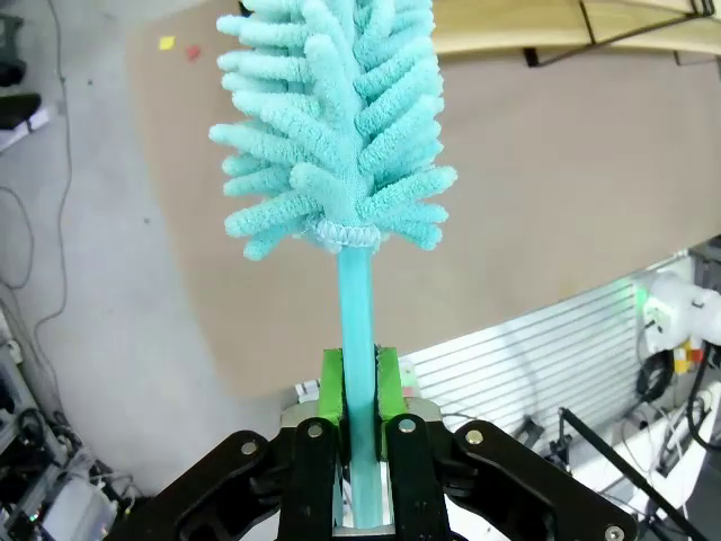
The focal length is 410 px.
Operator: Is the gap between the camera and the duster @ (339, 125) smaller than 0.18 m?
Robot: yes
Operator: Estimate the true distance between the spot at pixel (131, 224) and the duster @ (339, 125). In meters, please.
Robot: roughly 1.532 m
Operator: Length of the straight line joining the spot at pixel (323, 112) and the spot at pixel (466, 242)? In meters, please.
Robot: roughly 0.543 m
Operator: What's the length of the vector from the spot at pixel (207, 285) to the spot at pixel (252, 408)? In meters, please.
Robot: roughly 1.148 m
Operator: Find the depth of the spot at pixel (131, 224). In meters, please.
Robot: roughly 1.357 m
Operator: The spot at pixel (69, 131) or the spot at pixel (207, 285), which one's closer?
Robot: the spot at pixel (207, 285)
